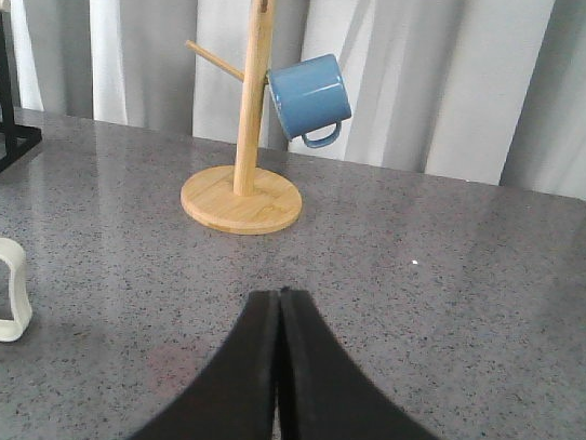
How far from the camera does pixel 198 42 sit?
0.692 metres

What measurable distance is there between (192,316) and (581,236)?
0.450 meters

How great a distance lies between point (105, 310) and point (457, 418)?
0.269 metres

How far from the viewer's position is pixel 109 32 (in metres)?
0.651

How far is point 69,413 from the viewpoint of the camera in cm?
33.4

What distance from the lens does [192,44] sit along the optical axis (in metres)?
0.491

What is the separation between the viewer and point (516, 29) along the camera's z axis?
0.587 metres

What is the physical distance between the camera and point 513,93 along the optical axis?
626 millimetres

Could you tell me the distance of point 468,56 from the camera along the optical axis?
2.012 feet

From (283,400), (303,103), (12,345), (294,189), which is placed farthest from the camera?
(294,189)

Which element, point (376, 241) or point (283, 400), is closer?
point (283, 400)

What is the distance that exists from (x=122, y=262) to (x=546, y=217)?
1.585ft

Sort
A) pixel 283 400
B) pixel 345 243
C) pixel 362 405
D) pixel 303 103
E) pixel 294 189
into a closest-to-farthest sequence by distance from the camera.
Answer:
pixel 362 405 < pixel 283 400 < pixel 303 103 < pixel 345 243 < pixel 294 189

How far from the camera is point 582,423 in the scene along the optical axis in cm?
38.2

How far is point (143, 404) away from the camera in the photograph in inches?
13.64

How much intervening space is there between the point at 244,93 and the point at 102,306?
9.31 inches

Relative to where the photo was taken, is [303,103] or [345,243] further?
[345,243]

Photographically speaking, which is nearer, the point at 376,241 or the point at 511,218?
the point at 376,241

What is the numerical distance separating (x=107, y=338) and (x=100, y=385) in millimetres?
42

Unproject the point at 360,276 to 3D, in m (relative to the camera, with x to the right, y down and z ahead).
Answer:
(0.062, 0.052, 0.493)

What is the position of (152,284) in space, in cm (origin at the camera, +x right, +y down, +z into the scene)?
(-11.7, 5.4, 44.5)

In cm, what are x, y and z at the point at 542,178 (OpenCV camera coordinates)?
(32.2, -5.3, 69.2)

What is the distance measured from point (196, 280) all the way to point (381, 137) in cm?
34.1
